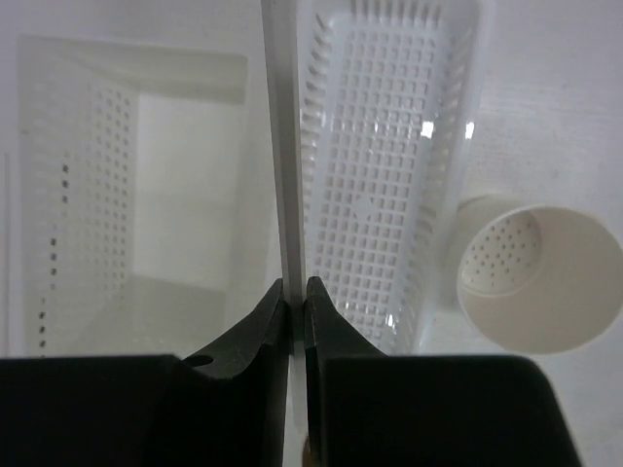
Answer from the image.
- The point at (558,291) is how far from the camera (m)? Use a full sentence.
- The range from the camera to the point at (558,291) is 0.224 m.
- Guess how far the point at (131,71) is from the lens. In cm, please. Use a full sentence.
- The distance from the camera to the point at (131,71) is 23.5 cm.
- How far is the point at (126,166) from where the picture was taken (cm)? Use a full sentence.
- The point at (126,166) appears at a camera distance of 27.4 cm.
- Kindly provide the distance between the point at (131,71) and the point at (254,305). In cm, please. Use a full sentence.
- The actual distance between the point at (131,71) and the point at (254,305) is close to 17.7 cm.
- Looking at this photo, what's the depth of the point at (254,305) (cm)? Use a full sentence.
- The camera is separated from the point at (254,305) by 29.2 cm.
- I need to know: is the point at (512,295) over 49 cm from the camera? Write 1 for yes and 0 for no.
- 0
